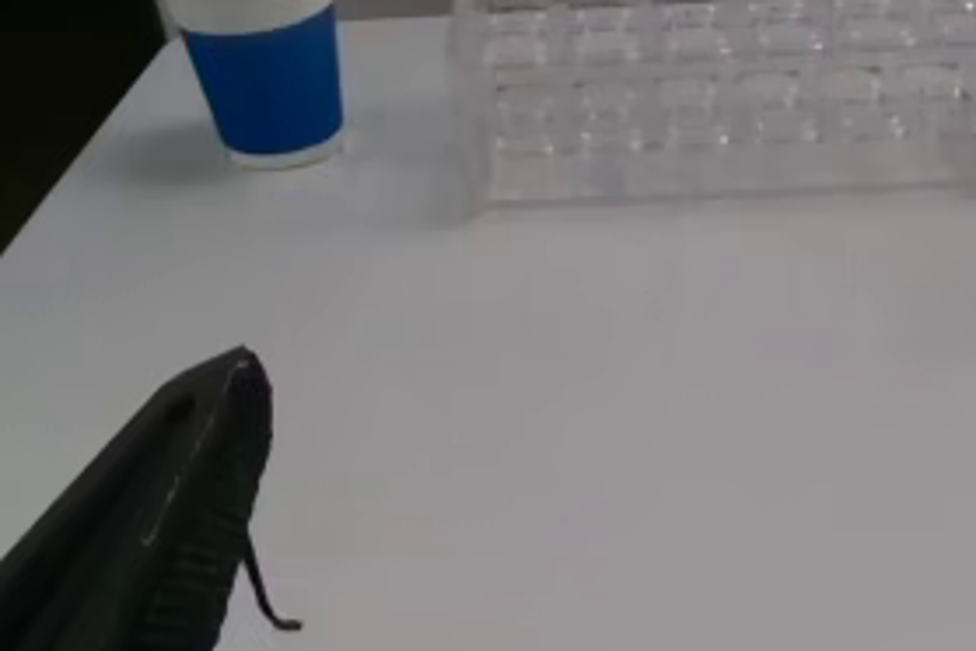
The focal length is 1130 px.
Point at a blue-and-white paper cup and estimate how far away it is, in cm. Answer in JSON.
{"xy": [253, 12], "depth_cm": 48.1}
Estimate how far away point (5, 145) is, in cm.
237.9
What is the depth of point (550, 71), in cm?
46.3
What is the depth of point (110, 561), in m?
0.086
